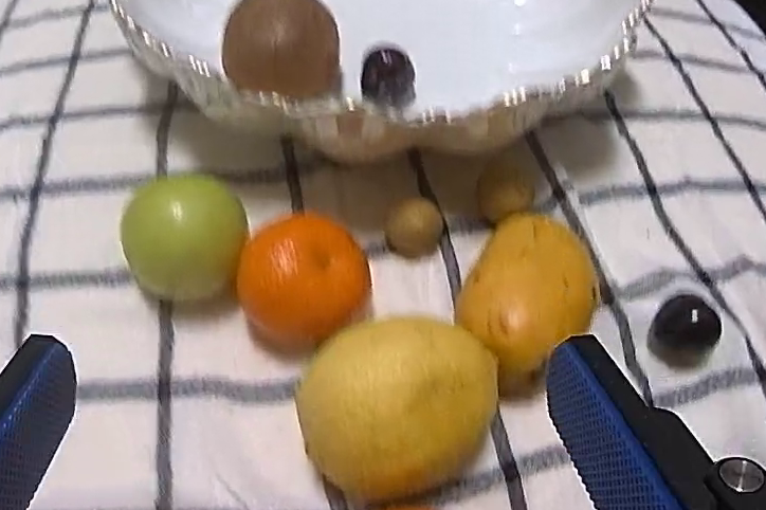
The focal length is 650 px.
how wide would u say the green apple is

About 46 mm, judging by the image.

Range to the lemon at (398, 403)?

166 mm, roughly.

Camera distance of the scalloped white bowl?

Depth: 376 mm.

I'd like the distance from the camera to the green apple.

Estimated at 226 mm.

